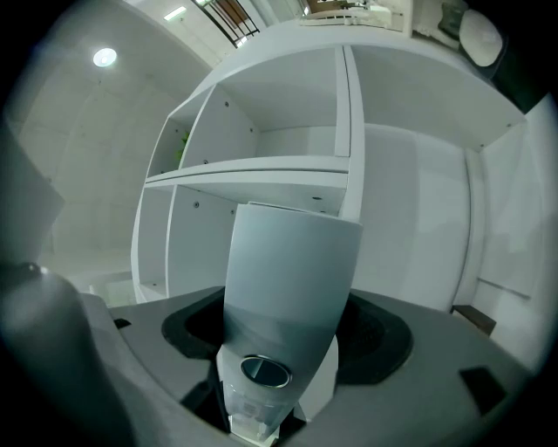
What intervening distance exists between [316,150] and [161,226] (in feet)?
2.065

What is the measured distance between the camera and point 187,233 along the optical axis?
0.265 meters

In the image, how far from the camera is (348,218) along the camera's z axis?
0.355 ft

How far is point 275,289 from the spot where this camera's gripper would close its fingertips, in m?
0.049

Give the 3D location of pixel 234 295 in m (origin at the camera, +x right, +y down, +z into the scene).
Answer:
(-0.025, 0.039, 0.064)

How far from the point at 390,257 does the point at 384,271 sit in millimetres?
36

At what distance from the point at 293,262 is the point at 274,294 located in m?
0.020

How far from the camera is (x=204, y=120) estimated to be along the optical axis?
0.780 feet

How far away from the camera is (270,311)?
0.201 ft

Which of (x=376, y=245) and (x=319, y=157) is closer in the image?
(x=319, y=157)

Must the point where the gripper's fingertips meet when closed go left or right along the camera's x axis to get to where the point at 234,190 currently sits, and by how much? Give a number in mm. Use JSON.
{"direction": "left", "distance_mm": 73}

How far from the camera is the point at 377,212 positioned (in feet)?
0.968

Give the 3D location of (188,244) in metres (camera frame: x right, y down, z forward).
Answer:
(-0.216, 0.052, 0.273)

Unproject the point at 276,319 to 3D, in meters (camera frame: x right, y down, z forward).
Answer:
(-0.002, 0.051, 0.061)

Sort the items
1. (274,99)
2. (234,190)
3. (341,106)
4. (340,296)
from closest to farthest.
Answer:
(340,296) → (341,106) → (234,190) → (274,99)

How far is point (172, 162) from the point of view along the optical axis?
0.404 metres

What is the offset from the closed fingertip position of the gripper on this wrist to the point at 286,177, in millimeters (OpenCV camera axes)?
(14, -102, 31)

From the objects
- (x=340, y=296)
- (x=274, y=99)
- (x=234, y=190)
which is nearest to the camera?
(x=340, y=296)

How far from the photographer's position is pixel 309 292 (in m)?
0.060

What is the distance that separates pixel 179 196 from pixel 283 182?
0.238 meters

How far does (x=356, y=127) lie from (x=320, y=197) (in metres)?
0.093

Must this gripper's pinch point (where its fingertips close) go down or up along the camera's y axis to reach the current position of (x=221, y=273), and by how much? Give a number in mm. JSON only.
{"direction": "down", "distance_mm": 109}

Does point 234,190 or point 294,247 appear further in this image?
point 234,190

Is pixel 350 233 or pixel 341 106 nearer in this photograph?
pixel 350 233

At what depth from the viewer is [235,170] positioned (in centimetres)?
16.7

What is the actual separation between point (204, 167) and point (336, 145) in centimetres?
19.9

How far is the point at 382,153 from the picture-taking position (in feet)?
0.950
